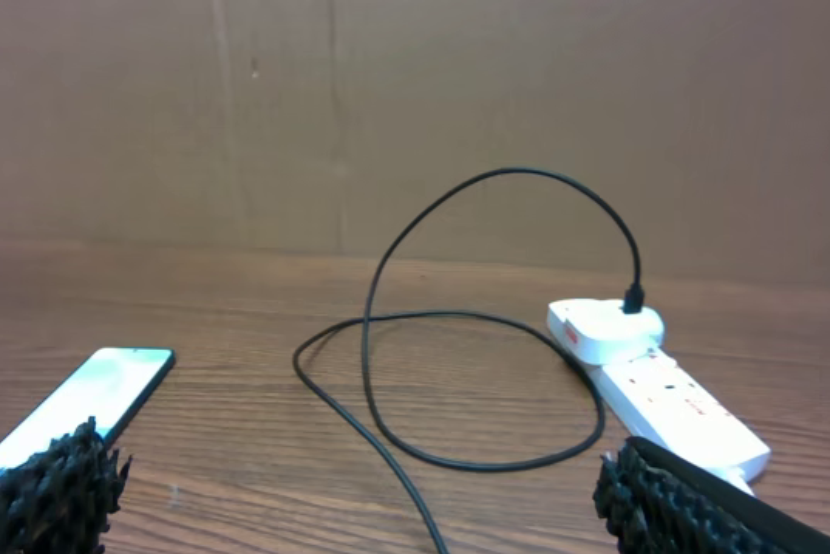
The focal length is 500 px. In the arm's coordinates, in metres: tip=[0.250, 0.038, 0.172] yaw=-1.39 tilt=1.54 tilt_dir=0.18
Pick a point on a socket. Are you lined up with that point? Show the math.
Socket: at (671, 406)
Where the gripper would land, going straight down: below the picture
Error right in the picture: about 0.199 m
Error up in the picture: about 0.194 m
Picture right, in the arm's axes = (cos(yaw), sin(yaw)) = (cos(-1.39), sin(-1.39)) = (0.180, -0.984)
Picture up, in the arm's axes = (-sin(yaw), cos(yaw)) = (0.984, 0.180)
Move = error right * picture right + error up * picture up = 0.199 * (0.180, -0.984) + 0.194 * (0.984, 0.180) = (0.227, -0.161) m
New position = tip + move = (0.250, 0.038) + (0.227, -0.161) = (0.477, -0.123) m
Distance to move = sqrt(0.227^2 + (-0.161)^2) = 0.278 m
Lined up (within 0.02 m)? 0.278 >= 0.02, so no
